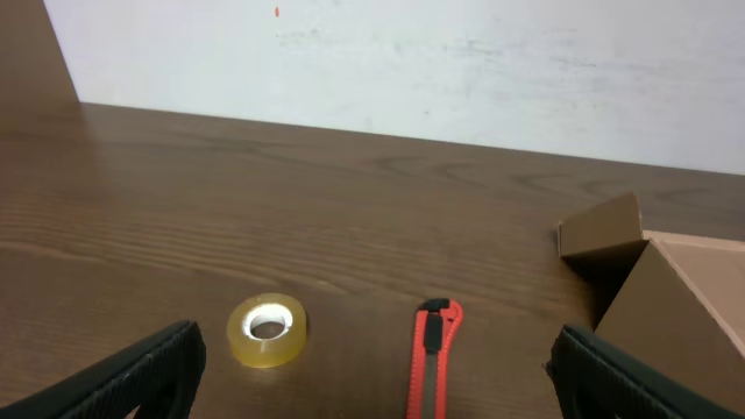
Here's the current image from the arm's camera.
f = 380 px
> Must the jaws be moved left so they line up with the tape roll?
yes
